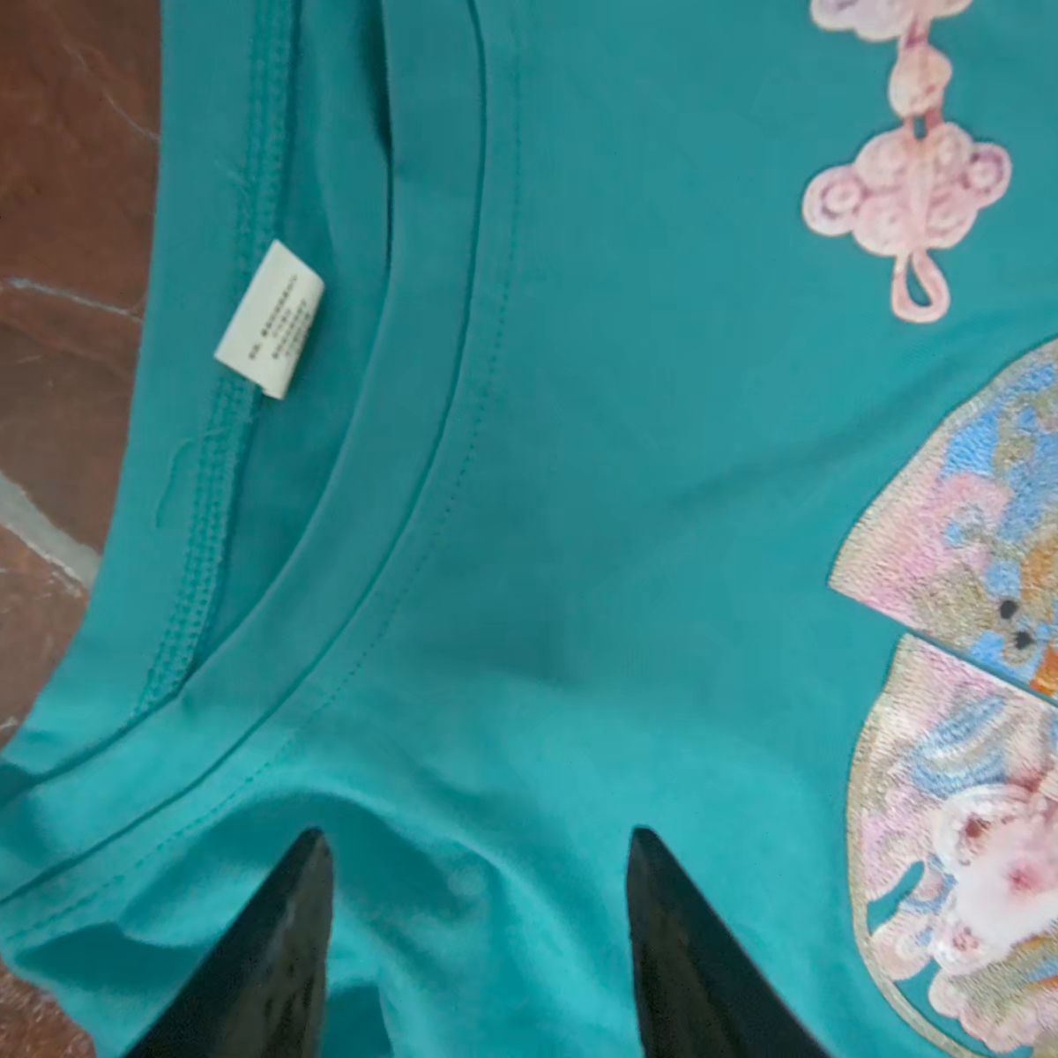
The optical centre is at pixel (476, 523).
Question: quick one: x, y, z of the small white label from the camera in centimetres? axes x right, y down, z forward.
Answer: -3.6, -3.0, 10.1

